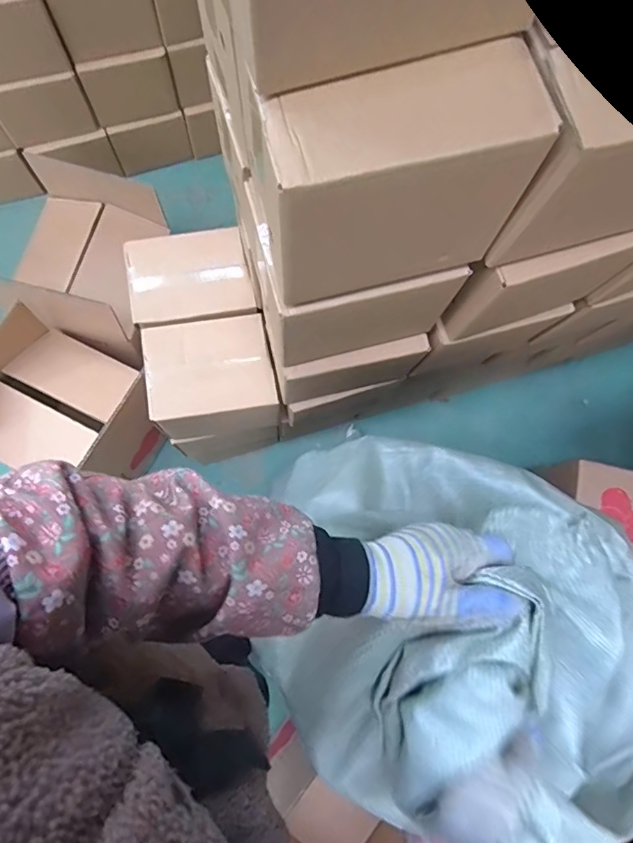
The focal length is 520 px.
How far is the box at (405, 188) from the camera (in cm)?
42.3
